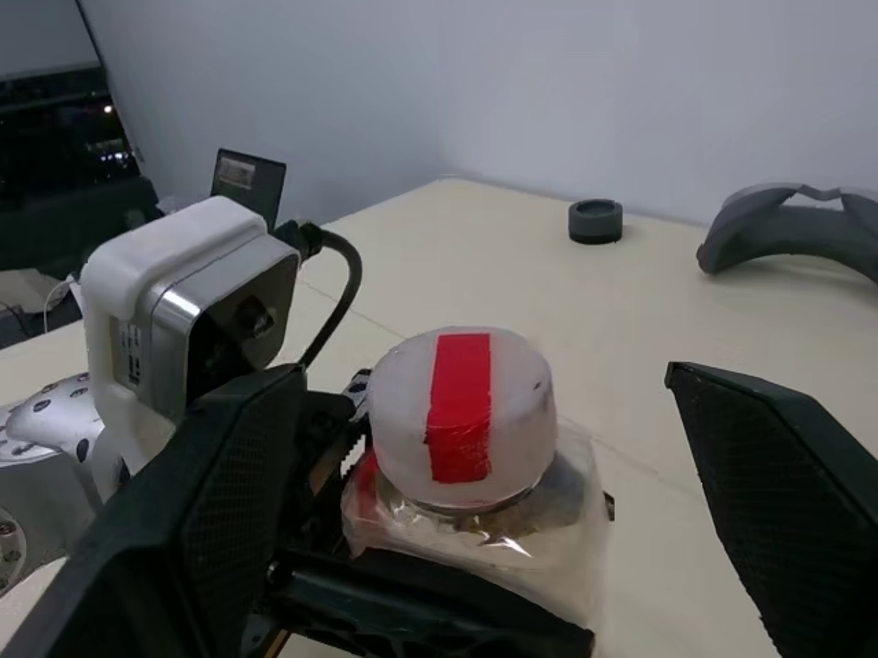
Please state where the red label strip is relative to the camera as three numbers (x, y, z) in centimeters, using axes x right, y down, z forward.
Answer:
(0.4, 1.5, 9.0)
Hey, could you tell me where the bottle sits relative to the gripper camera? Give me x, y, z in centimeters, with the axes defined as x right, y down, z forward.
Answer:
(0.7, 2.7, 9.4)
